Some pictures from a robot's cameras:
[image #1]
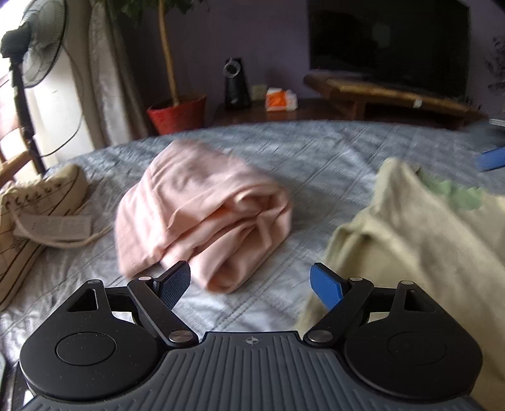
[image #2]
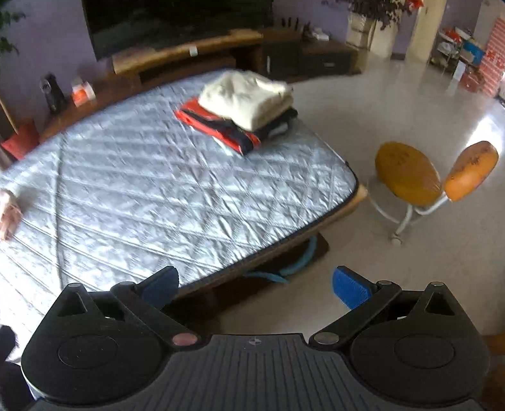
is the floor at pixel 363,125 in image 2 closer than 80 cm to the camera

No

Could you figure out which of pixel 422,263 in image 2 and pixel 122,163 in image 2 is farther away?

Looking at pixel 422,263 in image 2 and pixel 122,163 in image 2, the one further back is pixel 422,263 in image 2.

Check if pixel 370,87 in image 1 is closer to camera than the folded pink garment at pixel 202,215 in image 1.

No

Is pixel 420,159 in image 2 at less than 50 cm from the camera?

No

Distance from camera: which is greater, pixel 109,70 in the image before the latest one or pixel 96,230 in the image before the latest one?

Of pixel 109,70 in the image before the latest one and pixel 96,230 in the image before the latest one, the more remote from the camera is pixel 109,70 in the image before the latest one.

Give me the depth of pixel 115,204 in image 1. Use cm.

Pixel 115,204 in image 1 is at a depth of 27.4 cm.

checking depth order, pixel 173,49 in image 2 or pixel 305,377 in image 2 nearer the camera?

Between pixel 173,49 in image 2 and pixel 305,377 in image 2, the lens is nearest to pixel 305,377 in image 2.

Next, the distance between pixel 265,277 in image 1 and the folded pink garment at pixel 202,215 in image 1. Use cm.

From pixel 265,277 in image 1 to the folded pink garment at pixel 202,215 in image 1 it is 6.9 cm.

